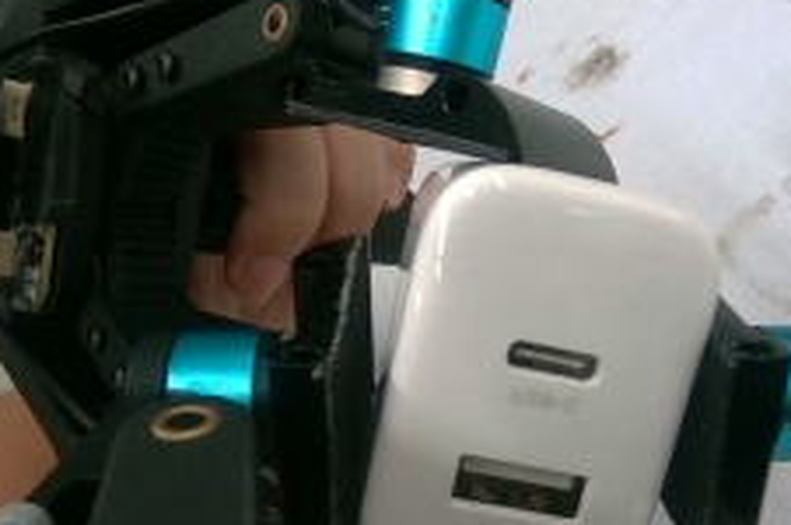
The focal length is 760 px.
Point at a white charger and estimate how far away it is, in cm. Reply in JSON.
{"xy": [530, 397], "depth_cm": 9.1}
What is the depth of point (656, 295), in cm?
8.9
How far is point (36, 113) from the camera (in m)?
0.14
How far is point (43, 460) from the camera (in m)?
0.30
